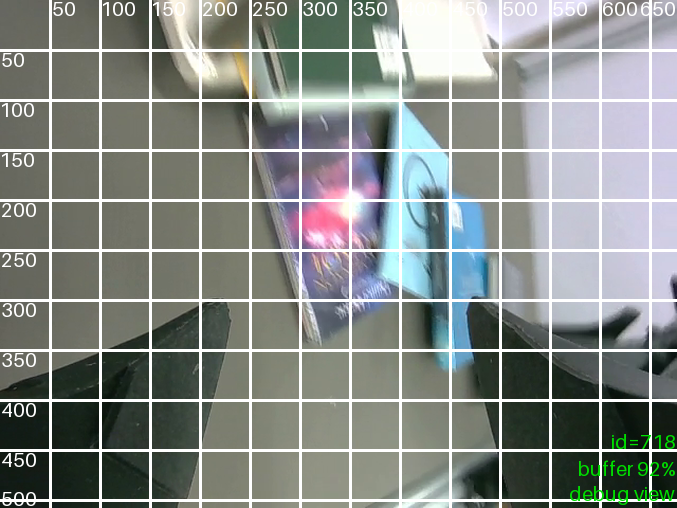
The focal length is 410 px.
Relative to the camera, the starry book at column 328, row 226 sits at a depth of 0.400 metres.
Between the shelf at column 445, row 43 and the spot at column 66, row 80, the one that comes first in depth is the spot at column 66, row 80.
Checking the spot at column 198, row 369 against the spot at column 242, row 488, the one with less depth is the spot at column 198, row 369.
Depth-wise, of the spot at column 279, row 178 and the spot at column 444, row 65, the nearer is the spot at column 279, row 178.
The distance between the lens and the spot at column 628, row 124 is 0.800 metres.
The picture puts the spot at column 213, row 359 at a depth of 0.135 metres.
